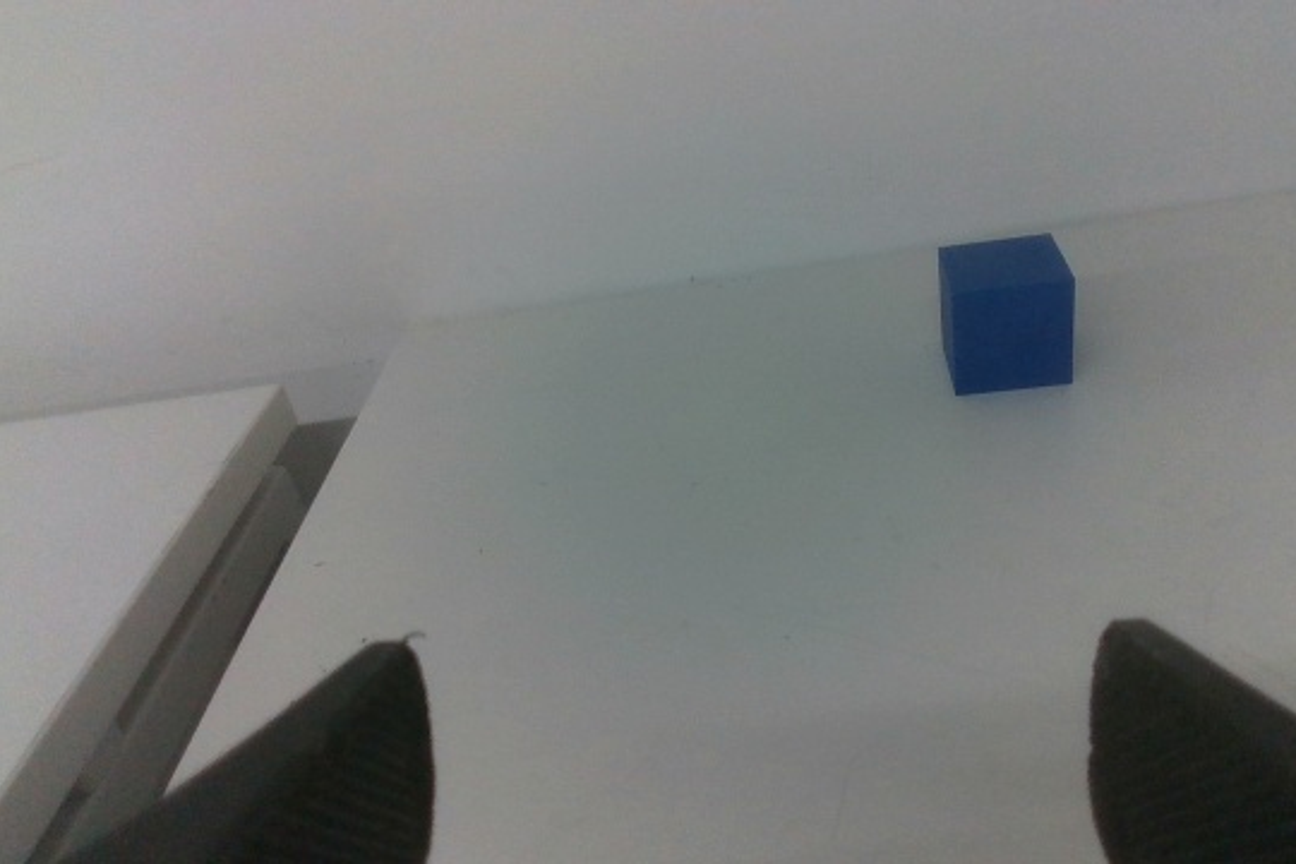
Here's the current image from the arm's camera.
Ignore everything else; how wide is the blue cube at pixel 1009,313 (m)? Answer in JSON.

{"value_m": 0.052}

